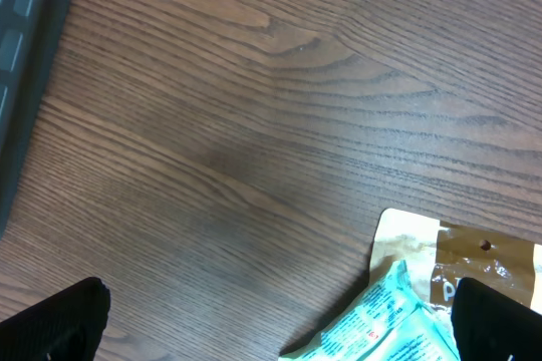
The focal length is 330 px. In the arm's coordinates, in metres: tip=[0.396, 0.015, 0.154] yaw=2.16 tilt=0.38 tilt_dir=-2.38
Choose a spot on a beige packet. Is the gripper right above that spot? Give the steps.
Beige packet: pixel (538, 274)
Spot straight below the gripper: (287, 207)
Offset right in the image: about 0.185 m
Offset up in the image: about -0.045 m
Image right, in the arm's axes = (cos(yaw), sin(yaw)) = (cos(2.16), sin(2.16)) = (-0.556, 0.831)
Image up, in the arm's axes = (-sin(yaw), cos(yaw)) = (-0.831, -0.556)
Move = offset right * image right + offset up * image up = 0.185 * (-0.556, 0.831) + (-0.045) * (-0.831, -0.556) = (-0.065, 0.179) m
Target = tip + move = (0.396, 0.015) + (-0.065, 0.179) = (0.331, 0.194) m
Length of the move = sqrt((-0.065)^2 + 0.179^2) = 0.190 m
Lined up (within 0.02 m)? 0.190 >= 0.02, so no
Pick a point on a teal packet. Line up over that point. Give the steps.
Teal packet: pixel (386, 329)
Spot straight below the gripper: (287, 207)
Offset right in the image: about 0.070 m
Offset up in the image: about -0.078 m
Image right, in the arm's axes = (cos(yaw), sin(yaw)) = (cos(2.16), sin(2.16)) = (-0.556, 0.831)
Image up, in the arm's axes = (-sin(yaw), cos(yaw)) = (-0.831, -0.556)
Move = offset right * image right + offset up * image up = 0.070 * (-0.556, 0.831) + (-0.078) * (-0.831, -0.556) = (0.026, 0.102) m
Target = tip + move = (0.396, 0.015) + (0.026, 0.102) = (0.422, 0.117) m
Length of the move = sqrt(0.026^2 + 0.102^2) = 0.105 m
Already lined up (within 0.02 m)? 0.105 >= 0.02, so no
